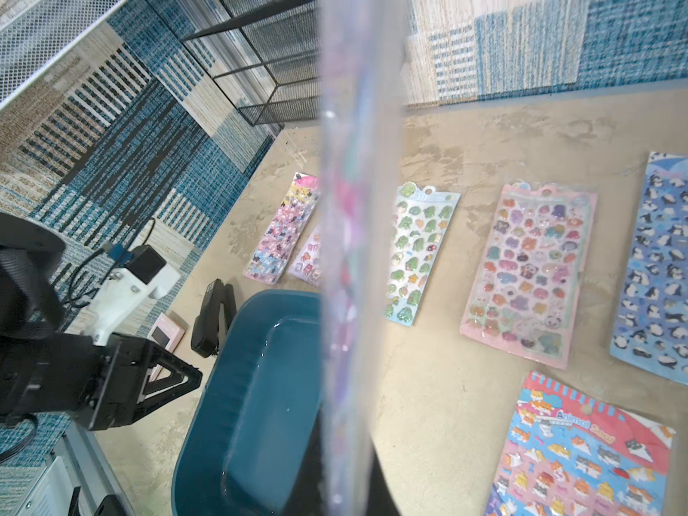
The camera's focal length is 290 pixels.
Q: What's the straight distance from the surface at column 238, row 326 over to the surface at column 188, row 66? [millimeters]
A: I get 537 mm.
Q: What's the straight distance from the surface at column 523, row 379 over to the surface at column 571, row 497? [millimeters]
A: I get 84 mm.
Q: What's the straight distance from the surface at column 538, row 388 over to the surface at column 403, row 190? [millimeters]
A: I get 294 mm.
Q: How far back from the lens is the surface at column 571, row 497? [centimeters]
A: Close to 23.2 cm.
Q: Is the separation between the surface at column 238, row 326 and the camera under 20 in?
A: yes
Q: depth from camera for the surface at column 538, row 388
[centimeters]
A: Roughly 27.3 cm.
